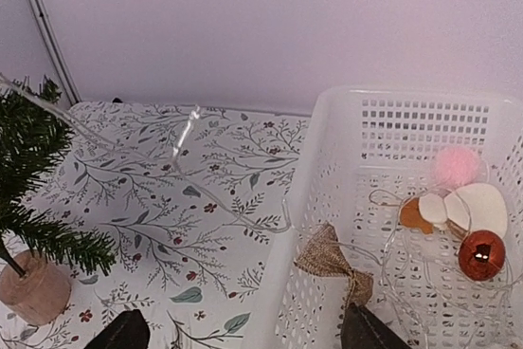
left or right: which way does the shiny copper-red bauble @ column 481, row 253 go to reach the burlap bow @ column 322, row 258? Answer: Left
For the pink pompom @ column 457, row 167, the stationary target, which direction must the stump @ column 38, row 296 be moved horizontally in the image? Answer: Right
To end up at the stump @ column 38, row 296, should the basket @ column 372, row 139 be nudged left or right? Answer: Left
